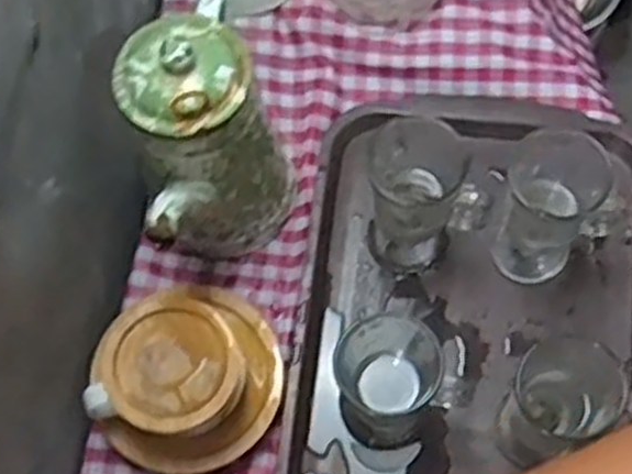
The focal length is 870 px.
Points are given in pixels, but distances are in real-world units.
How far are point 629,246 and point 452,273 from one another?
0.16 m

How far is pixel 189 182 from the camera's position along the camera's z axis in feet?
2.21

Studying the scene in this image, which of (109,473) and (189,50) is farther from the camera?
(109,473)

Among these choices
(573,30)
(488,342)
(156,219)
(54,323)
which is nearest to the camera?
(156,219)

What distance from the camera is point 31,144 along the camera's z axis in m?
0.62

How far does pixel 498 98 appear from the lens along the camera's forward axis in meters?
0.82

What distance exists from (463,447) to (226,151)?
0.31 meters

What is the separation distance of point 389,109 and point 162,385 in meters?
0.34

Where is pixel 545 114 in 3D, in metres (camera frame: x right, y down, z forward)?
(0.212, -0.110, 0.807)

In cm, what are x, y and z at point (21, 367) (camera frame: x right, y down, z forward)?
(-20.9, 9.5, 62.4)

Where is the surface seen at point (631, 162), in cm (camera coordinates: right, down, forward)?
(28.7, -6.6, 78.9)

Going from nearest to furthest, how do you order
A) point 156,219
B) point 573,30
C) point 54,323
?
1. point 156,219
2. point 54,323
3. point 573,30

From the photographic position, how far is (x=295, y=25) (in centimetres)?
84.7

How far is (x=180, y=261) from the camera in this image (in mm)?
795

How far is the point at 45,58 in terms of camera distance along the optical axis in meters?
0.64

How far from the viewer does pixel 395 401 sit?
712mm

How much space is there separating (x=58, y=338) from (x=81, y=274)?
6.1 centimetres

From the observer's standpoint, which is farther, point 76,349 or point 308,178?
point 308,178

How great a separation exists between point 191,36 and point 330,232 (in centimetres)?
23.2

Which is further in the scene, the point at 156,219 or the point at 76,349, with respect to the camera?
the point at 76,349

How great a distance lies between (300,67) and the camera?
0.84m

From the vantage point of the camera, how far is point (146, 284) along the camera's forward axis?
78.4 cm

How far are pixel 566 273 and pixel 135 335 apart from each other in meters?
0.38
